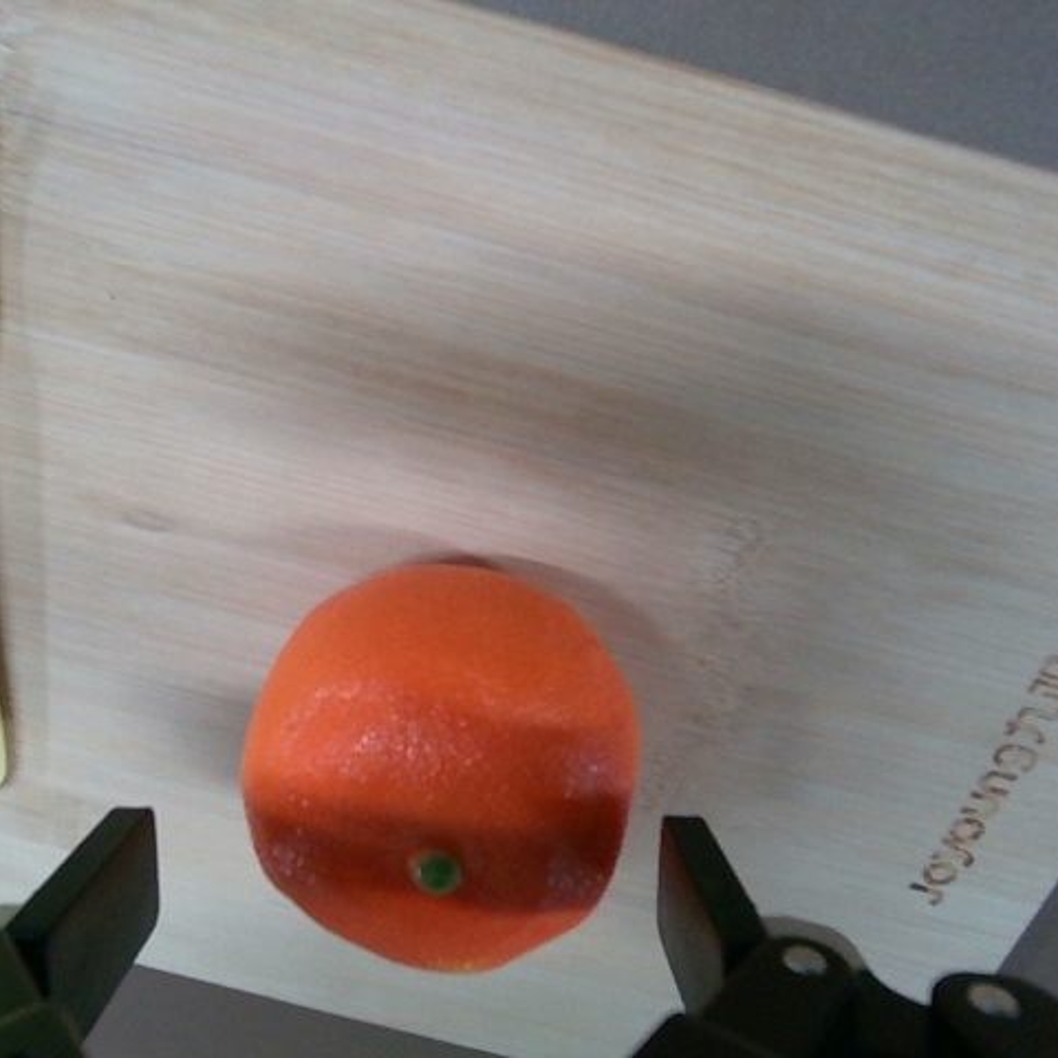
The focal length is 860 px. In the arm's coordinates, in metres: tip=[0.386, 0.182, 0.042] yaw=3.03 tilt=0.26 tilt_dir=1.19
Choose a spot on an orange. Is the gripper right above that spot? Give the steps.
Orange: at (439, 765)
Spot straight below the gripper: (409, 861)
Gap right in the image ≈ 0.008 m
Gap up in the image ≈ 0.033 m
Image right, in the arm's axes = (cos(yaw), sin(yaw)) = (cos(3.03), sin(3.03)) = (-0.994, 0.111)
Image up, in the arm's axes = (-sin(yaw), cos(yaw)) = (-0.111, -0.994)
Move = gap right × image right + gap up × image up = 0.008 × (-0.994, 0.111) + 0.033 × (-0.111, -0.994) = (-0.012, -0.032) m
Target = tip + move = (0.386, 0.182) + (-0.012, -0.032) = (0.374, 0.150) m
Length of the move = √((-0.012)² + (-0.032)²) = 0.034 m
Lined up (within 0.02 m)? 0.034 ≥ 0.02, so no
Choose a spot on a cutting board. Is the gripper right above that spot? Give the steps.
Cutting board: at (375, 285)
Spot straight below the gripper: (409, 861)
Gap right in the image ≈ -0.007 m
Gap up in the image ≈ 0.105 m
Image right, in the arm's axes = (cos(yaw), sin(yaw)) = (cos(3.03), sin(3.03)) = (-0.994, 0.111)
Image up, in the arm's axes = (-sin(yaw), cos(yaw)) = (-0.111, -0.994)
Move = gap right × image right + gap up × image up = -0.007 × (-0.994, 0.111) + 0.105 × (-0.111, -0.994) = (-0.005, -0.105) m
Target = tip + move = (0.386, 0.182) + (-0.005, -0.105) = (0.381, 0.077) m
Length of the move = √((-0.005)² + (-0.105)²) = 0.105 m
Lined up (within 0.02 m)? 0.105 ≥ 0.02, so no
